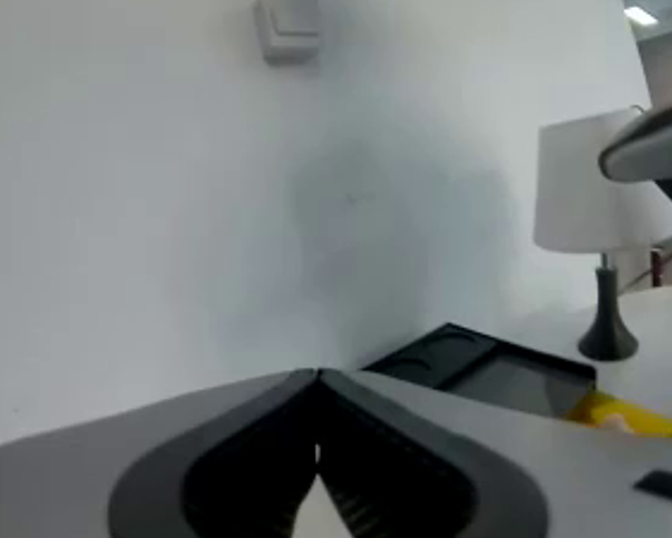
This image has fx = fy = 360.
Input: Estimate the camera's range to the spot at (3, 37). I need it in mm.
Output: 270 millimetres
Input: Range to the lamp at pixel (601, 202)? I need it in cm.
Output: 39.7 centimetres
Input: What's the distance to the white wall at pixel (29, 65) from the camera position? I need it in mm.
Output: 297 millimetres
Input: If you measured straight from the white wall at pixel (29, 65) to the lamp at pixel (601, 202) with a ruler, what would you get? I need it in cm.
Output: 72.6 centimetres
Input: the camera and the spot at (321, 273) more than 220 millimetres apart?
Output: yes
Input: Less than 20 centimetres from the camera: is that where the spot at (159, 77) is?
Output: no
